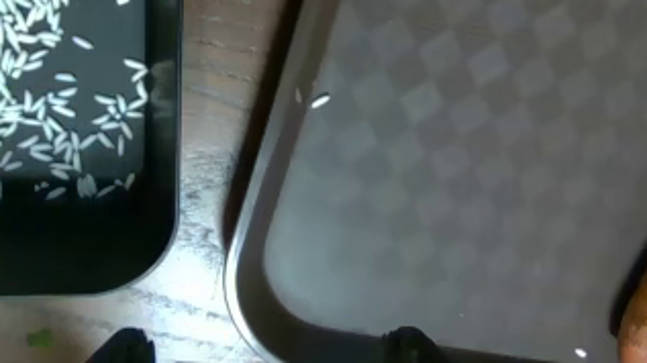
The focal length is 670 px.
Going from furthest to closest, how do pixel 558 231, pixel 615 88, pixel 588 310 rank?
pixel 588 310, pixel 558 231, pixel 615 88

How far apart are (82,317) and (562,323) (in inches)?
7.41

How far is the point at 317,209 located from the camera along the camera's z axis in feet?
0.77

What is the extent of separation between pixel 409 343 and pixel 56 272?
0.13 metres

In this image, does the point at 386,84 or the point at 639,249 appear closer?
the point at 386,84

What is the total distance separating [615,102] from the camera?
0.24m

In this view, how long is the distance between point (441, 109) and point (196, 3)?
0.296ft

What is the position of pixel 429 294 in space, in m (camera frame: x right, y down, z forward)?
(0.039, 0.042, 0.261)

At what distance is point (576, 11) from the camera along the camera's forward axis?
0.23 m

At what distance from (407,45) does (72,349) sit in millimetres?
160

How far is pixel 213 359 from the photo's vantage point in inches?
10.02

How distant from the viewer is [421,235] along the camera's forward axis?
9.81 inches

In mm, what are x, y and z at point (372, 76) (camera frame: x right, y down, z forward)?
(16, -35, 218)

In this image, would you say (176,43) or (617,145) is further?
(617,145)

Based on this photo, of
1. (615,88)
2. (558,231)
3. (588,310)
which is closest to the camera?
(615,88)

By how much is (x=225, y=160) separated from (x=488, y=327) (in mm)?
129

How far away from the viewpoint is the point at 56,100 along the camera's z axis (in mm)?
196

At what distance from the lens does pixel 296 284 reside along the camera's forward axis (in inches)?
9.68

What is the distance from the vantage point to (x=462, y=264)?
0.849 ft

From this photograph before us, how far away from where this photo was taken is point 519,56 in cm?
22.8

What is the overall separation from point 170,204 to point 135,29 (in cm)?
5.4

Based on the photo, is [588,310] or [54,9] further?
[588,310]

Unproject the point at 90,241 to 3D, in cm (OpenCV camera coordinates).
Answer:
(-7.2, 1.9, 20.1)
